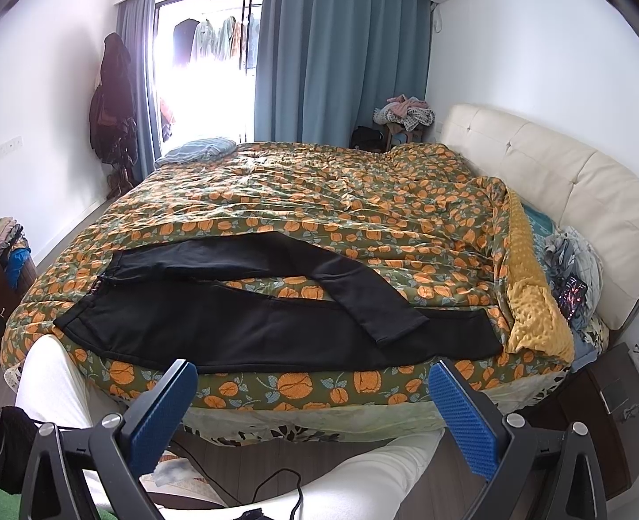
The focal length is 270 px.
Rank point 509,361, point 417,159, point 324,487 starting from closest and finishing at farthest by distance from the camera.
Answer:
point 324,487 → point 509,361 → point 417,159

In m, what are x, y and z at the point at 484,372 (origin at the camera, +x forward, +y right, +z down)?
(0.432, 0.328, 0.213)

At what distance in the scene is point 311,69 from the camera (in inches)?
83.21

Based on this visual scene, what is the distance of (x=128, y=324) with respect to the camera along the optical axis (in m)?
0.428

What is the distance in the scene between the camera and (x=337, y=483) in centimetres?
29.8

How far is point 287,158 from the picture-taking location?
152.7 cm

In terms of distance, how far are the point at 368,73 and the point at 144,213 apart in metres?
2.422

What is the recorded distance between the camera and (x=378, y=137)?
2500 millimetres

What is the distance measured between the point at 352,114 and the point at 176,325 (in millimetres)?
2526

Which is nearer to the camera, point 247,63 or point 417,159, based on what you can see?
point 417,159

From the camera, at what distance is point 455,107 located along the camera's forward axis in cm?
148.3

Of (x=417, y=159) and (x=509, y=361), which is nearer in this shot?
(x=509, y=361)

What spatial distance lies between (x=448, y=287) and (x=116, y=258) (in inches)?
35.60

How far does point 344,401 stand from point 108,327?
47.2cm

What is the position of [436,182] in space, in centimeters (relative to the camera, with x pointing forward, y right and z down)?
(113.6, 53.3, -36.1)

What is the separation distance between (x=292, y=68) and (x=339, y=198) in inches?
75.27

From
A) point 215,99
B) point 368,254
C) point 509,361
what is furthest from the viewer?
point 215,99

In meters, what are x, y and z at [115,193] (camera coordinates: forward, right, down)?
(2.279, -2.180, -0.770)

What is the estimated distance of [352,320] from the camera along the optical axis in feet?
1.711

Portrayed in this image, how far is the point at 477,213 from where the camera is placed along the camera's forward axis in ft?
2.875

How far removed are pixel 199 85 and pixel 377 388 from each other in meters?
3.537

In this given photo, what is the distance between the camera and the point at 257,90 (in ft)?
7.331

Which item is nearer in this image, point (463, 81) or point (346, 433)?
point (346, 433)
